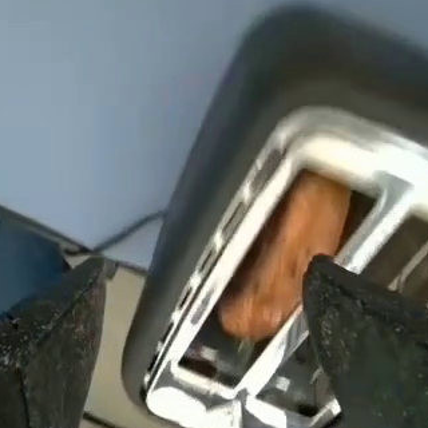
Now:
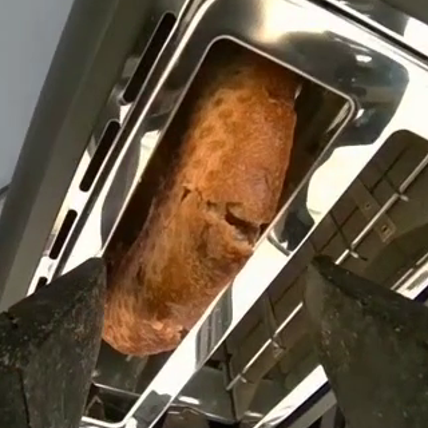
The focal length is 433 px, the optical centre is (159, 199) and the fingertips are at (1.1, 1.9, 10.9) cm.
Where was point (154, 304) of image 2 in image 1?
[265, 303]
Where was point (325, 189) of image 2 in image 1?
[364, 251]
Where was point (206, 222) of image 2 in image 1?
[295, 256]
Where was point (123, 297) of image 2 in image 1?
[245, 298]
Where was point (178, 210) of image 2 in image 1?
[281, 248]
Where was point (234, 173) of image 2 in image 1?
[312, 231]
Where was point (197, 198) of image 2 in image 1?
[292, 242]
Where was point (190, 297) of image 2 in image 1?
[282, 303]
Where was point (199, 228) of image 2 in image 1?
[292, 259]
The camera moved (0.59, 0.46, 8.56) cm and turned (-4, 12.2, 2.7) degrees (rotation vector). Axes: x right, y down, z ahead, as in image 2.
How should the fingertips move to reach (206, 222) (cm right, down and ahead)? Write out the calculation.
Same point in image 1: (295, 256)
Lens distortion: small
With the camera's turn undone = (295, 256) rotated by (4, -12.2, -2.7) degrees = (200, 220)
Shift in x = 200 − 206 = -6 px, too small to triangulate
Estimated depth ≈ 10.3 cm
Right of the camera = (x − centre x) × depth ÷ focal length = (206 − 159) × 10.3 ÷ 433 = 1.1 cm
Down from the camera = (y − centre y) × depth ÷ focal length = (222 − 199) × 10.3 ÷ 433 = 0.5 cm
From the fingertips = (right, down, depth) − fingertips = (1.1, 0.5, 10.3) − (1.1, 1.9, 10.9) = (0.0, -1.4, -0.6) cm
Between the fingers? maybe
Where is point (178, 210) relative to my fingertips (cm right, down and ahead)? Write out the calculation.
Same point in image 1: (281, 248)
Lens distortion: small
With the camera's turn undone = (281, 248) rotated by (4, -12.2, -2.7) degrees = (187, 213)
Shift in x = 187 − 178 = 9 px, too small to triangulate
Estimated depth ≈ 10.6 cm
Right of the camera = (x − centre x) × depth ÷ focal length = (178 − 159) × 10.6 ÷ 433 = 0.5 cm
Down from the camera = (y − centre y) × depth ÷ focal length = (210 − 199) × 10.6 ÷ 433 = 0.3 cm
From the fingertips = (right, down, depth) − fingertips = (0.5, 0.3, 10.6) − (1.1, 1.9, 10.9) = (-0.6, -1.6, -0.3) cm
Between the fingers? maybe
